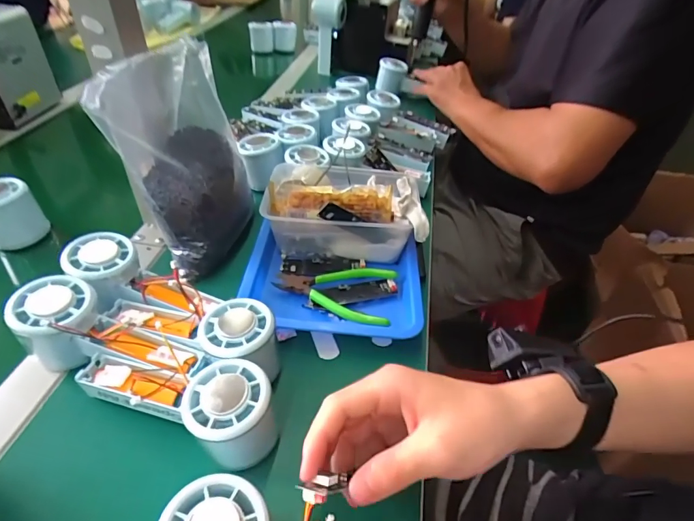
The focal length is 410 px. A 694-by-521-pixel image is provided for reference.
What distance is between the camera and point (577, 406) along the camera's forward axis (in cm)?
26.9

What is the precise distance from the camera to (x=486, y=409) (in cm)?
24.8

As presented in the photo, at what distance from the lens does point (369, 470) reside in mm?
230

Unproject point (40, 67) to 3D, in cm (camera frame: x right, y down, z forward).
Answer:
(-51.1, -32.1, 68.2)

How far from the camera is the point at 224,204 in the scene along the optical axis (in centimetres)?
42.0

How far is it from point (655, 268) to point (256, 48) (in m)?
1.119

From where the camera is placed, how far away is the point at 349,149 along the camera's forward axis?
545 mm

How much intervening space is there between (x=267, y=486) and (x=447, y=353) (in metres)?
0.802

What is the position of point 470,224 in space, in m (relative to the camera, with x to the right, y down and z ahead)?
(0.230, -0.067, 0.762)

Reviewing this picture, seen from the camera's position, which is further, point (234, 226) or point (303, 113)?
point (303, 113)

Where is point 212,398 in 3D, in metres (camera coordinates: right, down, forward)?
(-0.088, 0.091, 0.268)

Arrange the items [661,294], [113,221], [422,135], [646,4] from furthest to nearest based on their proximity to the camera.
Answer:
[661,294] → [113,221] → [422,135] → [646,4]

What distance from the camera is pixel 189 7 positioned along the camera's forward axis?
1142 mm

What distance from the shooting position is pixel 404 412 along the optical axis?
0.245 meters

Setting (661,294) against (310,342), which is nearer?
(310,342)

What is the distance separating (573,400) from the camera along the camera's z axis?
0.269 m

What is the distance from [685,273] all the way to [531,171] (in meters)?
0.751

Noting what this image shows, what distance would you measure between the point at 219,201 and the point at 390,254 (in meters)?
0.189

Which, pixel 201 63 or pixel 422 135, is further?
pixel 422 135

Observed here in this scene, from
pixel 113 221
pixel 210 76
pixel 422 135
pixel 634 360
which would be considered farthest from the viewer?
pixel 113 221

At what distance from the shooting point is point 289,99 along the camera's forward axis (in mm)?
727

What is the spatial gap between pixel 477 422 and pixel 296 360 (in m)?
0.173

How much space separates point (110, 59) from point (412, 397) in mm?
374
